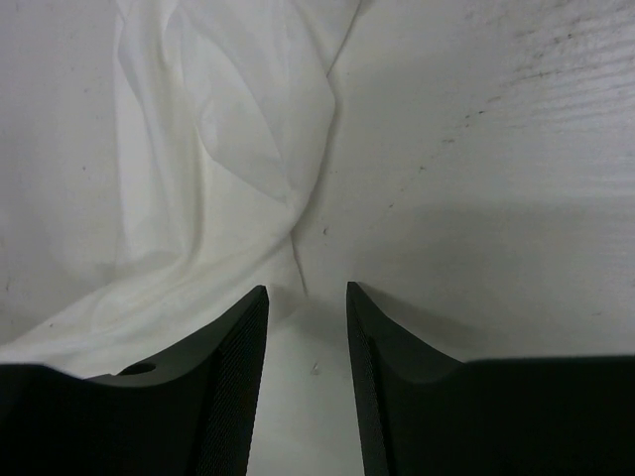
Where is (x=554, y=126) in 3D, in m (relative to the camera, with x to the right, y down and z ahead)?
(0.065, -0.032, 0.107)

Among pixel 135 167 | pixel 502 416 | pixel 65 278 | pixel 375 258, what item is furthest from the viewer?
pixel 65 278

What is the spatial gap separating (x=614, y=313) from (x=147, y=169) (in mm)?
211

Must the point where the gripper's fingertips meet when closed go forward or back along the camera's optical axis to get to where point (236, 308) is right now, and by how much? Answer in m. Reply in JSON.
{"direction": "back", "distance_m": 0.030}

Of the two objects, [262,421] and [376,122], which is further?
[262,421]

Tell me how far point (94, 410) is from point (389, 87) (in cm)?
12.4

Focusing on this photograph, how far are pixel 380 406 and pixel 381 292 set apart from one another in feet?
0.258

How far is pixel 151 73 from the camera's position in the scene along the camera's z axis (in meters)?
0.191

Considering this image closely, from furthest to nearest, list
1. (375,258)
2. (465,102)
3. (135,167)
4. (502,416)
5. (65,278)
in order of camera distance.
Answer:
(65,278) → (135,167) → (375,258) → (465,102) → (502,416)

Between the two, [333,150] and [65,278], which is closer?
[333,150]

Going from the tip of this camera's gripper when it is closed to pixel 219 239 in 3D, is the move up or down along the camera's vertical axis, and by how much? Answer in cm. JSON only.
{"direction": "up", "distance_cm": 2.0}

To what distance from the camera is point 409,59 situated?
0.127 meters

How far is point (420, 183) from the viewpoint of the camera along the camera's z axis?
0.131 meters

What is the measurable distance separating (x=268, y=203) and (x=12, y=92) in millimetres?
276

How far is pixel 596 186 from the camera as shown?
104 mm

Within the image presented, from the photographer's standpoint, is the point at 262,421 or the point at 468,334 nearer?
the point at 468,334

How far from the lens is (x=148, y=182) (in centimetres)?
21.0

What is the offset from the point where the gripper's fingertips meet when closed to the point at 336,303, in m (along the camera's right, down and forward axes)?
(0.012, 0.006, 0.008)

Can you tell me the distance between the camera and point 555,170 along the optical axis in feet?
0.356

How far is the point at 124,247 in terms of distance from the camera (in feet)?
0.765

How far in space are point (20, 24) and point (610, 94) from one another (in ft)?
1.183

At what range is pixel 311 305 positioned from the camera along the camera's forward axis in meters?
0.164

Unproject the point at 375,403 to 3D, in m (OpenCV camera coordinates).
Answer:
(0.011, 0.030, 0.073)

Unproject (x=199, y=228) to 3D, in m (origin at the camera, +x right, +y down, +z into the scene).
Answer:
(-0.059, -0.006, 0.193)

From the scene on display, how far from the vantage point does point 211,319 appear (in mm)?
198

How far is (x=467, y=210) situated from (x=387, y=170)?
0.101ft

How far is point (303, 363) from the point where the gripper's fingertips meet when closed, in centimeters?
4.1
